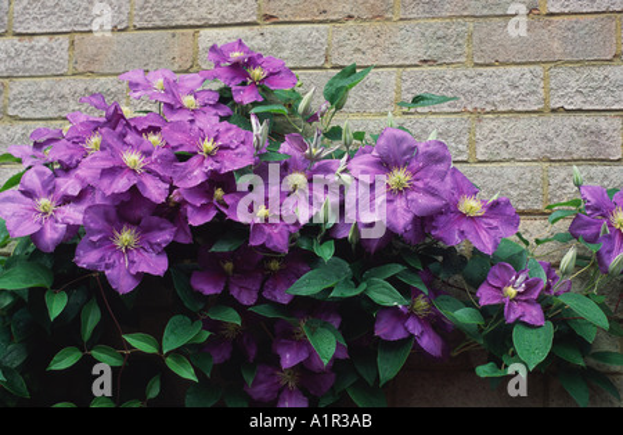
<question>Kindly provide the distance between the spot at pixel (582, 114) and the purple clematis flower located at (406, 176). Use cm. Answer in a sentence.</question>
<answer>The real-world distance between the spot at pixel (582, 114) and the purple clematis flower located at (406, 176) is approximately 36 cm.</answer>
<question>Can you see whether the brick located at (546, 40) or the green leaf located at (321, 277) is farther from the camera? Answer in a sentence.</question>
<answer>Ranking the brick located at (546, 40) and the green leaf located at (321, 277) by depth, the farther comes out as the brick.</answer>
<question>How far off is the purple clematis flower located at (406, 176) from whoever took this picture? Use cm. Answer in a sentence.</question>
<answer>In camera coordinates, the purple clematis flower located at (406, 176) has a depth of 129 cm.</answer>
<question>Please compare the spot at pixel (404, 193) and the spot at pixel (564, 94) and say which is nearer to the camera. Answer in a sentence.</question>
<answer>Looking at the spot at pixel (404, 193) and the spot at pixel (564, 94), what sits nearer the lens is the spot at pixel (404, 193).</answer>
